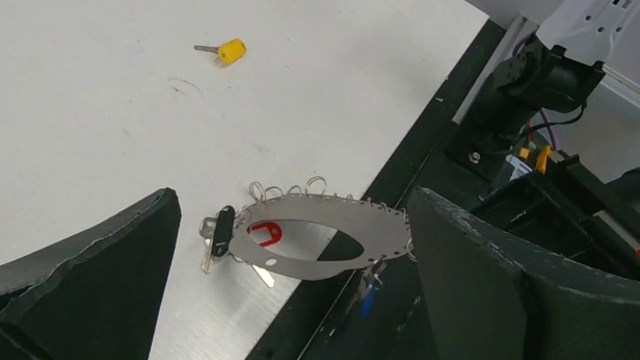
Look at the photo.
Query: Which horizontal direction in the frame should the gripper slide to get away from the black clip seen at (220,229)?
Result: right
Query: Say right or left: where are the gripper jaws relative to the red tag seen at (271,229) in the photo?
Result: right
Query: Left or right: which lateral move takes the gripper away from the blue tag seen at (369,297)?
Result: left
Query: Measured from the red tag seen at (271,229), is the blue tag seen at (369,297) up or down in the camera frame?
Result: down
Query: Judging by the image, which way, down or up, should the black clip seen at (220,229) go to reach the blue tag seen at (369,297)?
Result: down
